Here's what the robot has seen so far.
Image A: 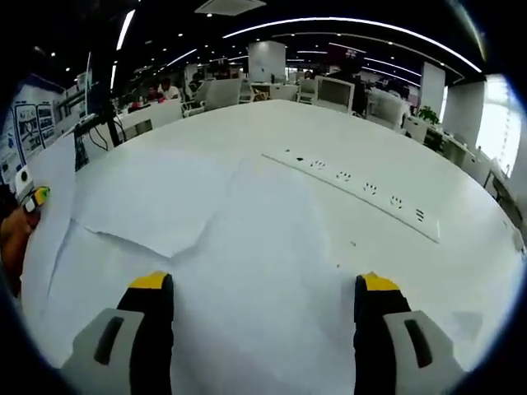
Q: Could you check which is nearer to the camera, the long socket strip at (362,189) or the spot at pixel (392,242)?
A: The spot at pixel (392,242).
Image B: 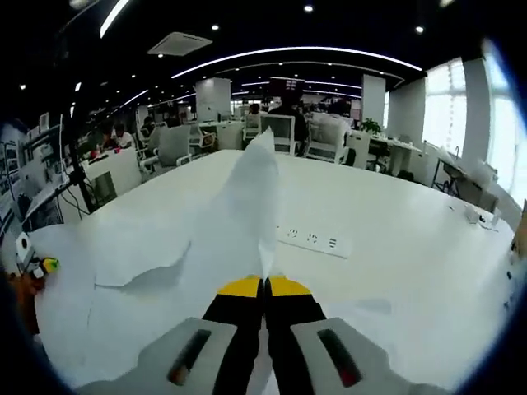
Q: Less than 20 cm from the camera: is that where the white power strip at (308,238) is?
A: No.
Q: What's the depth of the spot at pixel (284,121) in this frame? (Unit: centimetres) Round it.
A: Around 189 cm.
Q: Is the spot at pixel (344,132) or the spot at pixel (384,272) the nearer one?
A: The spot at pixel (384,272).
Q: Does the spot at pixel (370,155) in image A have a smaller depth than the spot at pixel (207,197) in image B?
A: Yes.
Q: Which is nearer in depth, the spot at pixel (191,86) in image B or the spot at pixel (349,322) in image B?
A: The spot at pixel (349,322) in image B.
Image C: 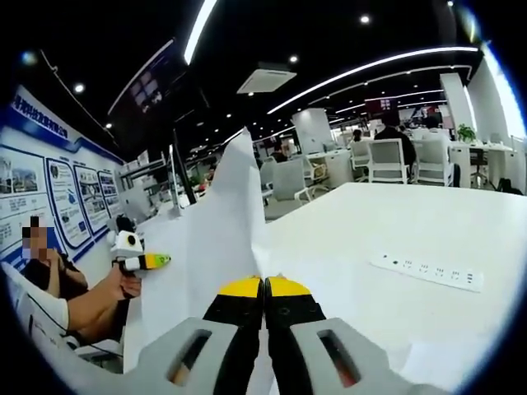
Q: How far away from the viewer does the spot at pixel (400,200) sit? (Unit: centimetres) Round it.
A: Around 53 cm.
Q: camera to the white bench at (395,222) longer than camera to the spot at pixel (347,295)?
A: Yes.
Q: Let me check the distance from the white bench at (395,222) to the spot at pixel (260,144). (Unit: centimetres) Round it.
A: Around 501 cm.
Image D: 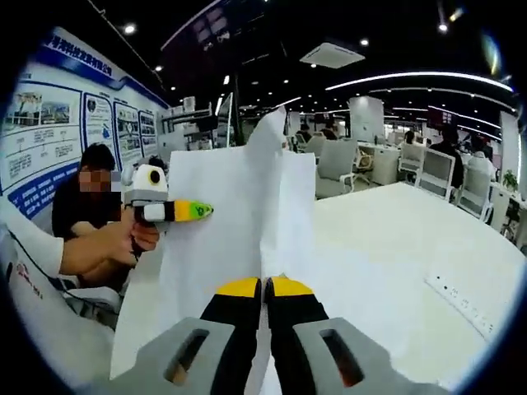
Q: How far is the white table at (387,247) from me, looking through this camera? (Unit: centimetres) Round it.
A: Around 32 cm.
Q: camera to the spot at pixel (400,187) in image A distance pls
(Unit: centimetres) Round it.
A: Around 21 cm.
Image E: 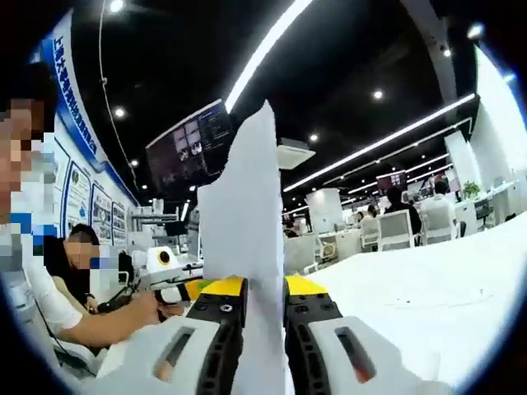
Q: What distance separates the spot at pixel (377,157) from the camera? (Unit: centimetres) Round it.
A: Around 453 cm.
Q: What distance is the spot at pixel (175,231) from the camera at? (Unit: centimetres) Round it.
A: Around 422 cm.
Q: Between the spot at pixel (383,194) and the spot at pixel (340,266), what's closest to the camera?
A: The spot at pixel (340,266).
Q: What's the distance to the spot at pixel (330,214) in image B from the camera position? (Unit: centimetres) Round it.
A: Around 41 cm.
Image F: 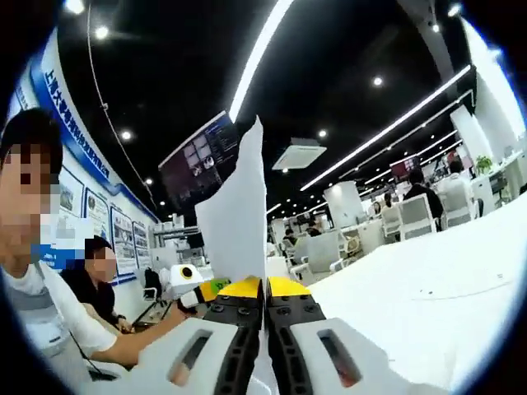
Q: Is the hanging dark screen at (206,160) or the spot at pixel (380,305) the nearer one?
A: The spot at pixel (380,305).
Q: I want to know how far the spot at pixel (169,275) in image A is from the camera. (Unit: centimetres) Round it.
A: Around 10 cm.
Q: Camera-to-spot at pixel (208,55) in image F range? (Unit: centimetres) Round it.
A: Around 137 cm.
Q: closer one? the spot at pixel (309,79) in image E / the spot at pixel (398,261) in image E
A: The spot at pixel (398,261) in image E.
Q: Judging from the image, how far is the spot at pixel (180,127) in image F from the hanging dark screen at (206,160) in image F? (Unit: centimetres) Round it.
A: Around 212 cm.
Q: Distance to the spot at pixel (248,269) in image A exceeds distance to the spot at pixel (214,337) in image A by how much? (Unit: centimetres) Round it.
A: Around 4 cm.
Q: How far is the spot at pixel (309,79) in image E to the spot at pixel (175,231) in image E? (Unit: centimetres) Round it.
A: Around 462 cm.
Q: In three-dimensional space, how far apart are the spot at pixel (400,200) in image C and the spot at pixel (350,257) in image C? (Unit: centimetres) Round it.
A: Around 40 cm.
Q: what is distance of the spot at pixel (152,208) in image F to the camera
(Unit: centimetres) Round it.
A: Around 444 cm.
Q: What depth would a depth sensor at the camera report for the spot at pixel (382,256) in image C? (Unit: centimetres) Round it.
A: Around 31 cm.
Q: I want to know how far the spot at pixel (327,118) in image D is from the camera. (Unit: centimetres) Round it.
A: Around 429 cm.
